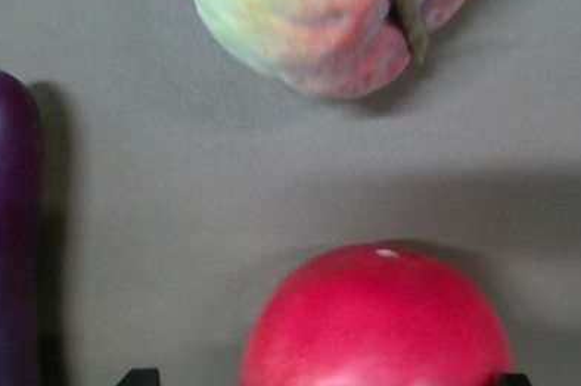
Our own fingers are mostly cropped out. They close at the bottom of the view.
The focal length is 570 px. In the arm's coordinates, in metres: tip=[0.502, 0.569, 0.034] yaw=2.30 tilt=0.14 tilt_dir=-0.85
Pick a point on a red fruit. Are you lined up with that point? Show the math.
Red fruit: pixel (376, 382)
Spot straight below the gripper: (333, 385)
Gap right in the picture ≈ 0.016 m
Gap up in the picture ≈ 0.015 m
Picture right, in the arm's axes = (cos(yaw), sin(yaw)) = (cos(2.30), sin(2.30)) = (-0.666, 0.746)
Picture up, in the arm's axes = (-sin(yaw), cos(yaw)) = (-0.746, -0.666)
Move = gap right × picture right + gap up × picture up = 0.016 × (-0.666, 0.746) + 0.015 × (-0.746, -0.666) = (-0.022, 0.002) m
New position = tip + move = (0.502, 0.569) + (-0.022, 0.002) = (0.480, 0.571) m
Length of the move = √((-0.022)² + 0.002²) = 0.022 m
Lined up (within 0.02 m)? 0.022 ≥ 0.02, so no
